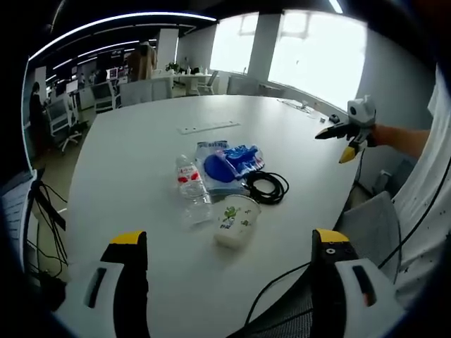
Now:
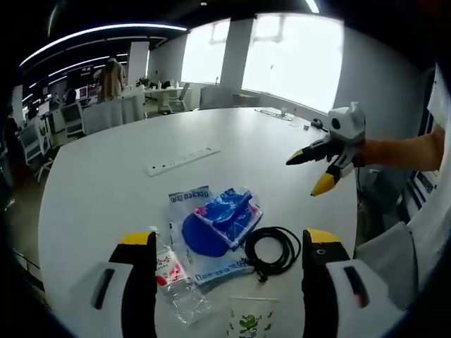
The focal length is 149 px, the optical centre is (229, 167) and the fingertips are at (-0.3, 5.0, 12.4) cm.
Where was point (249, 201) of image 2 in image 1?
[255, 153]
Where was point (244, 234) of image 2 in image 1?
[247, 172]
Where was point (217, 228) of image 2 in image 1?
[228, 161]
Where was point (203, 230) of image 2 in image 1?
[218, 164]
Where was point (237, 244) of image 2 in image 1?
[241, 176]
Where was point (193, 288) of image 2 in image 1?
[204, 188]
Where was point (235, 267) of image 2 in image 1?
[236, 187]
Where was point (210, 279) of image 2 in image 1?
[217, 188]
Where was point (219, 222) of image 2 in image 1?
[230, 158]
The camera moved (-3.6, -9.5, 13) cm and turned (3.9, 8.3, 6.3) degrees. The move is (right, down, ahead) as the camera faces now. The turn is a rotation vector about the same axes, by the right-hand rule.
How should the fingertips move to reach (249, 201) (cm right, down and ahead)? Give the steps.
In image 1: (255, 153)
Lens distortion: too large to triangulate
Depth by eye ~ 33.4 cm
Right of the camera ~ 4.7 cm
Down from the camera ~ 7.9 cm
From the fingertips = (right, down, depth) - fingertips = (4.7, 7.9, 33.4) - (-0.3, 5.0, 12.4) = (5.0, 2.9, 21.0) cm
Would closing now pinch that exact spot? no
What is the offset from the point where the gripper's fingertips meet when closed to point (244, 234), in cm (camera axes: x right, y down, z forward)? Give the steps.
In image 1: (247, 172)
Lens distortion: too large to triangulate
Depth by eye ~ 26.8 cm
Right of the camera ~ 2.8 cm
Down from the camera ~ 13.1 cm
From the fingertips = (right, down, depth) - fingertips = (2.8, 13.1, 26.8) - (-0.3, 5.0, 12.4) = (3.1, 8.1, 14.4) cm
Would closing now pinch that exact spot? no
